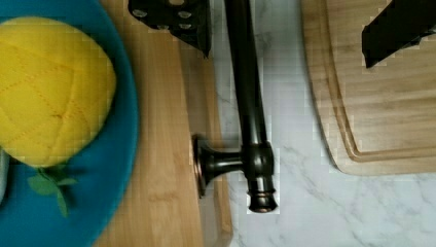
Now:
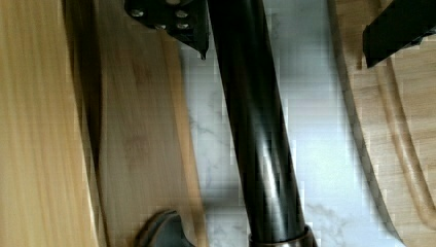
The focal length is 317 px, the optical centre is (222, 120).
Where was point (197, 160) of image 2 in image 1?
[219, 118]
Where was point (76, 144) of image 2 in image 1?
[179, 88]
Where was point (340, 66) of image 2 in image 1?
[307, 65]
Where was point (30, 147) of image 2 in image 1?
[162, 89]
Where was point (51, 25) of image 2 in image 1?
[172, 43]
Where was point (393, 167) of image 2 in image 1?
[333, 124]
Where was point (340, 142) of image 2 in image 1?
[306, 111]
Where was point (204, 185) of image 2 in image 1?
[222, 134]
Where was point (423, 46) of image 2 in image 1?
[354, 55]
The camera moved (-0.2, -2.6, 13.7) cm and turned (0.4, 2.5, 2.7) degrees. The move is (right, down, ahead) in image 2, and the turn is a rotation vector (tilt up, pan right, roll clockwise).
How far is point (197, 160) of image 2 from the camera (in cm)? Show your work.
Match in image 1: (219, 118)
Lens distortion: small
Without the rotation = (219, 118) rotated by (-0.4, -2.5, -2.7) degrees = (205, 121)
Parallax in y = 121 − 160 = -39 px
Pixels from centre = 121 − 120 = 1 px
Depth = (focal length × move down − pixels from centre × move ahead) / parallax = (317 × (-2.6) − 1 × 13.7) / (-39) = (-824.2 − 13.7) / (-39) = -837.9 / (-39) = 21.5 cm
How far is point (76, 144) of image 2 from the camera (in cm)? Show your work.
Match in image 1: (179, 88)
Lens distortion: small
Without the rotation = (179, 88) rotated by (-0.4, -2.5, -2.7) degrees = (163, 92)
Parallax in x = 163 − 76 = 87 px
Pixels from centre = 163 − 222 = -59 px
Depth = (focal length × move right − pixels from centre × move ahead) / parallax = (317 × (-0.2) − (-59) × 13.7) / 87 = (-63.4 − (-808.3)) / 87 = 744.9 / 87 = 8.6 cm
